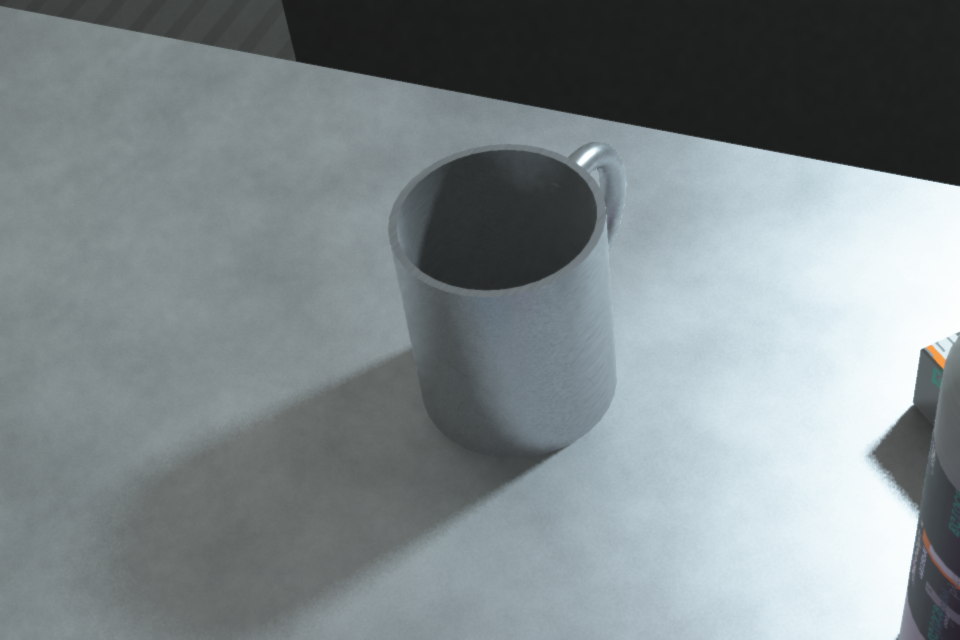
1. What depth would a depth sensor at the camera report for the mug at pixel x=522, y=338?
52.7 cm.
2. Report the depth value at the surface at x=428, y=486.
57.0 cm.
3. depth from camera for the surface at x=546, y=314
52.2 cm.
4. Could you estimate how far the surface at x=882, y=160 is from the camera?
105.4 cm.
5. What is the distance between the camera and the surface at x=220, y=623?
54.0 cm.
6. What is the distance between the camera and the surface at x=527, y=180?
56.8 cm.
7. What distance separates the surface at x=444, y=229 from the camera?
57.7 cm.
